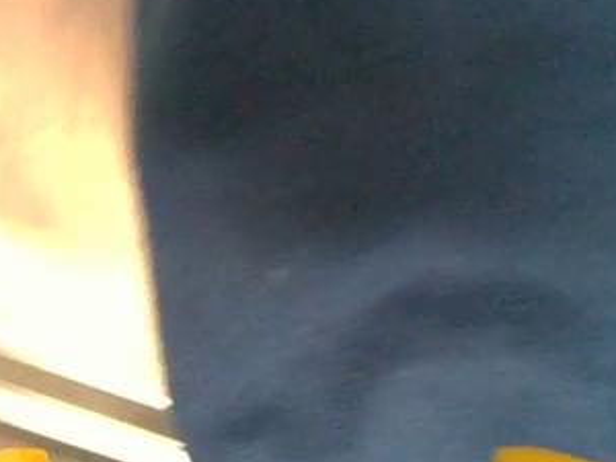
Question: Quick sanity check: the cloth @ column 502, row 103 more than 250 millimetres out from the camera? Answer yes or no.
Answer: no

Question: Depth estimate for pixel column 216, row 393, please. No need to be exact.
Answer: 131 millimetres

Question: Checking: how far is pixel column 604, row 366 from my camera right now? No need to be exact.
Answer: 128 millimetres

